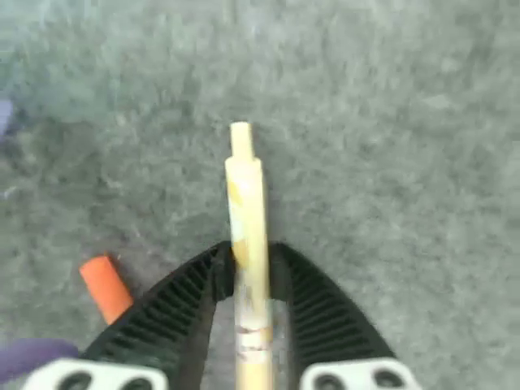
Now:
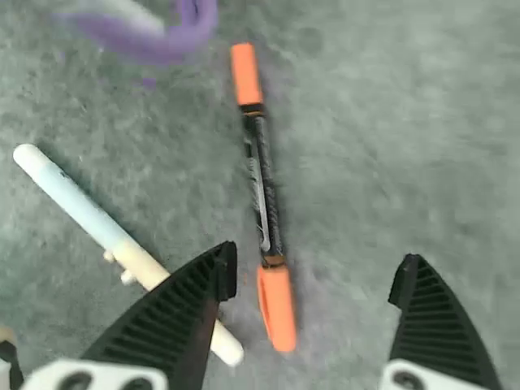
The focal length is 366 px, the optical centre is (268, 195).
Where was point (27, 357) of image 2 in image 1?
out of view
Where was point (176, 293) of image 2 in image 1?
on the gripper
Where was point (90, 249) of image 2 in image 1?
out of view
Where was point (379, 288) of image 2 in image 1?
out of view
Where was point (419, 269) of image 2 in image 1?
on the gripper
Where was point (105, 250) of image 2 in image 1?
out of view
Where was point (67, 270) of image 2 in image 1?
out of view
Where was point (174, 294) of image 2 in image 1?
on the gripper
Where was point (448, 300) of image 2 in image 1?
on the gripper
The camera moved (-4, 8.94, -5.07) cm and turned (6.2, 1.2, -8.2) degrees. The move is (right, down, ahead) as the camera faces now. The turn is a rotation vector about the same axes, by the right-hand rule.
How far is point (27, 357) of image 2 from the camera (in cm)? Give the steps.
In image 1: out of view, so can't triangulate
Depth by eye: about 19.0 cm
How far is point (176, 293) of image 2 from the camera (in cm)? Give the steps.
In image 1: it moves with the camera, so can't triangulate
Depth by eye: about 10.3 cm
